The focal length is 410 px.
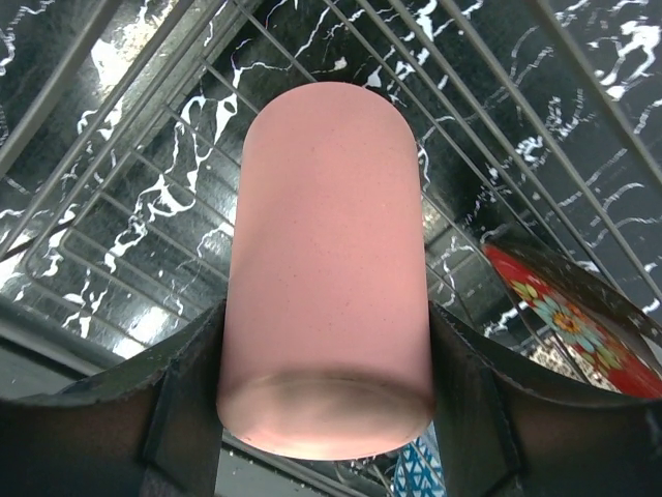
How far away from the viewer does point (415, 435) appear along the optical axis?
11.4 centimetres

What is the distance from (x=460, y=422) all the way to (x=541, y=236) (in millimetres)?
227

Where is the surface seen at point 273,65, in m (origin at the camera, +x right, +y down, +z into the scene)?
(-0.033, -0.101, 0.218)

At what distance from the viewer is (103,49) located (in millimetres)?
207

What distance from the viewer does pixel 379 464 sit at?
397 mm

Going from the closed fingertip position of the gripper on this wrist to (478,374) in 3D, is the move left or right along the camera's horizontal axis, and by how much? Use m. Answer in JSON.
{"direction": "right", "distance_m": 0.032}

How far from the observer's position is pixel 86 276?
0.270 m

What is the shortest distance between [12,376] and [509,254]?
0.359 metres

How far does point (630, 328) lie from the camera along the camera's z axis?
6.17 inches

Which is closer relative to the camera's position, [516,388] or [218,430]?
[516,388]

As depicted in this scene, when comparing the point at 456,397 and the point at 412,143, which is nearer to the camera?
the point at 456,397

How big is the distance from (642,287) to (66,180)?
418mm

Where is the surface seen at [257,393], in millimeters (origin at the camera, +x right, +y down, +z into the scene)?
(-19, 34, 98)

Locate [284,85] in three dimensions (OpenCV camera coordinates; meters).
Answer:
(-0.028, -0.093, 0.224)

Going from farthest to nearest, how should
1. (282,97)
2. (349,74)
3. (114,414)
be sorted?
1. (349,74)
2. (282,97)
3. (114,414)

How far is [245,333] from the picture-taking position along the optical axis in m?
0.105

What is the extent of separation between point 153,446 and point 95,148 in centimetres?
21.2

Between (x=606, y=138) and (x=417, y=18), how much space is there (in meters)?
0.146

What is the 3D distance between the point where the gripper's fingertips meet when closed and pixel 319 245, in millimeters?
44

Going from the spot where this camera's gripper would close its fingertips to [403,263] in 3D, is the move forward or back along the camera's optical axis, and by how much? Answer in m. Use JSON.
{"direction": "back", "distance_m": 0.030}

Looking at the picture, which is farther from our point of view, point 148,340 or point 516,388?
point 148,340

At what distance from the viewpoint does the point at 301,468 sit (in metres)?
0.392

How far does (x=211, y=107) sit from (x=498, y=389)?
0.209 meters

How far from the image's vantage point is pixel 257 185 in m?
0.136

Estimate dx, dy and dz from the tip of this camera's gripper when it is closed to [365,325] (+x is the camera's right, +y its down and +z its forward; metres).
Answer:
(0.009, -0.001, -0.048)

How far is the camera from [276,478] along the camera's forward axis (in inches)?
15.45

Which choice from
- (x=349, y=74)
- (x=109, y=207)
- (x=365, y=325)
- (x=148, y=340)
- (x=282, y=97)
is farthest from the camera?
(x=148, y=340)
